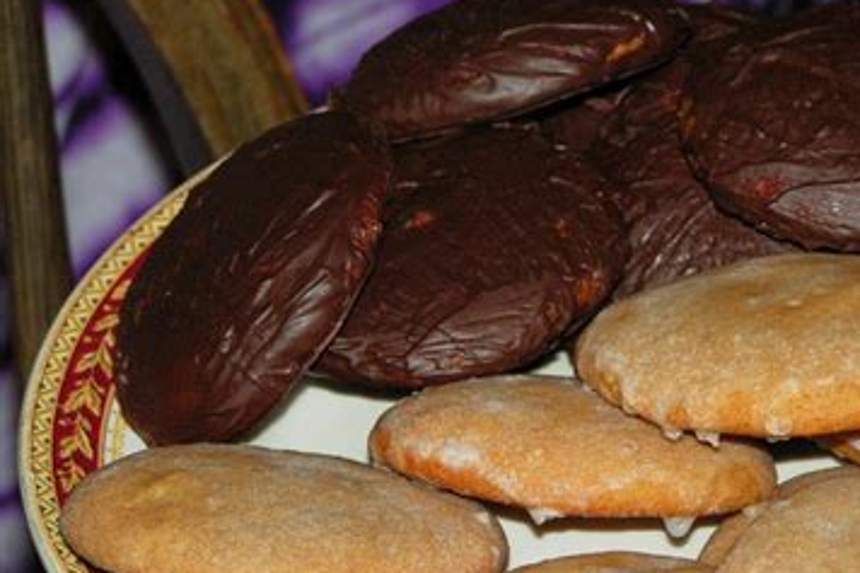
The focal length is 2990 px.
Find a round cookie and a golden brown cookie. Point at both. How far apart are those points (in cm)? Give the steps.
Round cookie: at (803, 346), depth ≈ 55.8 cm
Golden brown cookie: at (279, 533), depth ≈ 55.3 cm
Gap across the image ≈ 10.3 cm
Depth gap = 55.8 - 55.3 = 0.5 cm
Distance = sqrt(gap across the image^2 + depth gap^2) = sqrt(10.3^2 + 0.5^2) = 10.3 cm
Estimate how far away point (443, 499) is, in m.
0.574
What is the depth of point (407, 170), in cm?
64.7
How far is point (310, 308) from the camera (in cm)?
59.9
